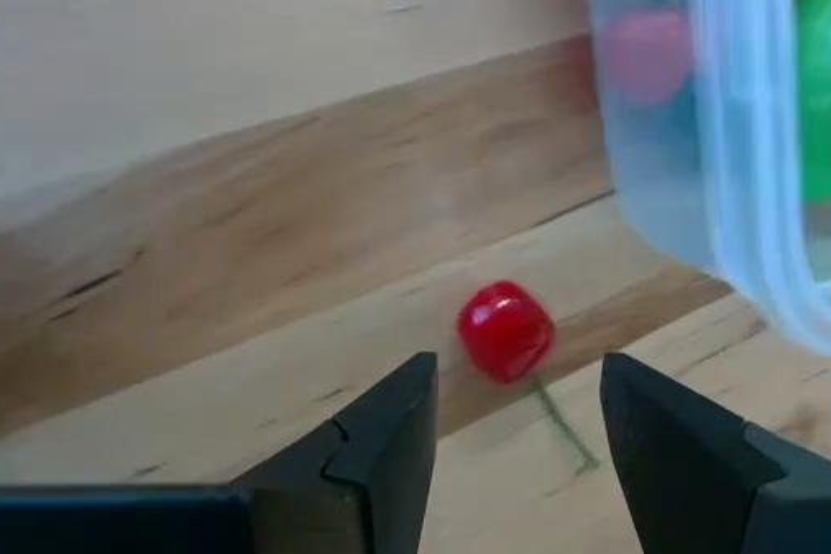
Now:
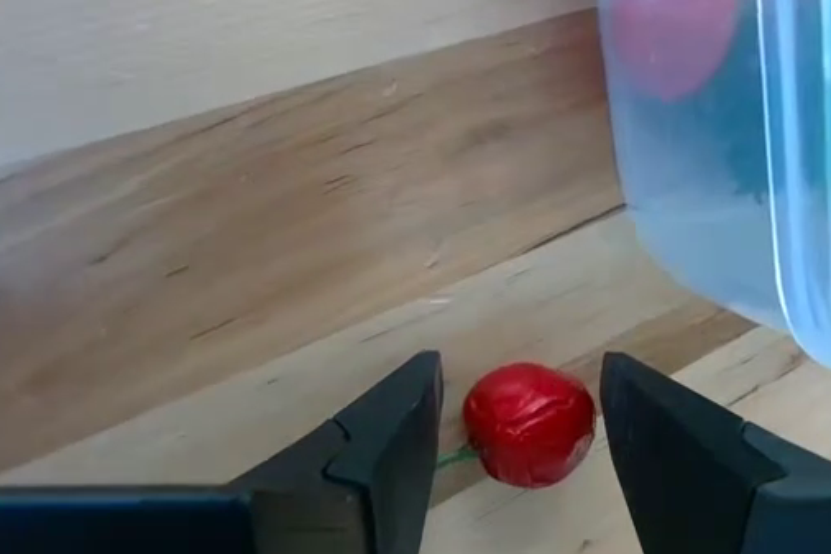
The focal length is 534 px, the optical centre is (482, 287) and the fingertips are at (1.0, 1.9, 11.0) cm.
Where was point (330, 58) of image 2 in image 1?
[387, 74]
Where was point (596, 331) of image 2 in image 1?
[591, 293]
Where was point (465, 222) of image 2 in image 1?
[486, 203]
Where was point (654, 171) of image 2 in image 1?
[636, 164]
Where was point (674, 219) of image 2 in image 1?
[651, 202]
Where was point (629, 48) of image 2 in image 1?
[616, 66]
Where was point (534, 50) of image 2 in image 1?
[541, 67]
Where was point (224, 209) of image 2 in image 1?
[305, 188]
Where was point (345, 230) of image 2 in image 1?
[394, 207]
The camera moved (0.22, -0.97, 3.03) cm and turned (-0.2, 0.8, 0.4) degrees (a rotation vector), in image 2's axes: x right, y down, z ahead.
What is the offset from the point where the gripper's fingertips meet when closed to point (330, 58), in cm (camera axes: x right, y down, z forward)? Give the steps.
Match in image 1: (387, 74)
Lens distortion: small
Without the rotation = (387, 74) rotated by (0.2, -0.8, -0.4) degrees = (378, 72)
Shift in x = 378 - 330 = 48 px
Pixels from centre = 378 - 482 = -104 px
Depth = (focal length * move right - pixels from centre * move ahead) / shift = (534 * 0.22 - (-104) * 3.03) / 48 = (117.48 - (-315.12)) / 48 = 432.6 / 48 = 9.0 cm
Right of the camera = (x - centre x) * depth / focal length = (330 - 482) * 9.0 / 534 = -2.6 cm
Down from the camera = (y - centre y) * depth / focal length = (58 - 287) * 9.0 / 534 = -3.9 cm
From the fingertips = (right, down, depth) - fingertips = (-2.6, -3.9, 9.0) - (1.0, 1.9, 11.0) = (-3.6, -5.8, -2.0) cm
Is that point where the fingertips would close? no
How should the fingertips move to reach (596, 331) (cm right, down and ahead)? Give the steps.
Match in image 1: (591, 293)
Lens distortion: small
Without the rotation = (591, 293) rotated by (0.2, -0.8, -0.4) degrees = (583, 290)
Shift in y = 290 - 331 = -41 px
Pixels from centre = 290 - 287 = 3 px
Depth = (focal length * move down - pixels from centre * move ahead) / shift = (534 * (-0.97) - 3 * 3.03) / (-41) = (-517.98 - 9.09) / (-41) = -527.07 / (-41) = 12.9 cm
Right of the camera = (x - centre x) * depth / focal length = (596 - 482) * 12.9 / 534 = 2.8 cm
Down from the camera = (y - centre y) * depth / focal length = (331 - 287) * 12.9 / 534 = 1.1 cm
From the fingertips = (right, down, depth) - fingertips = (2.8, 1.1, 12.9) - (1.0, 1.9, 11.0) = (1.8, -0.8, 1.9) cm
Is that point where the fingertips would close? no
